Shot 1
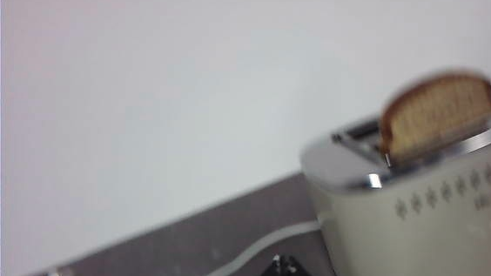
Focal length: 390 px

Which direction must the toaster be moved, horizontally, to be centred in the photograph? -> Left
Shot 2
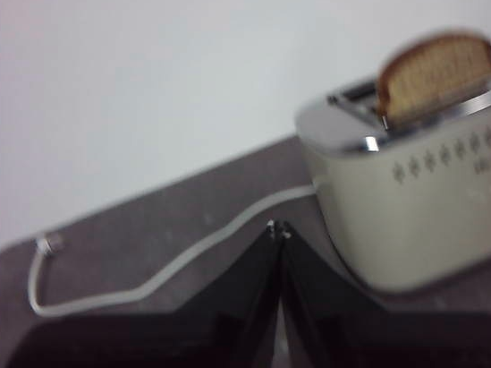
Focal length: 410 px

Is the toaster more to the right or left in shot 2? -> Right
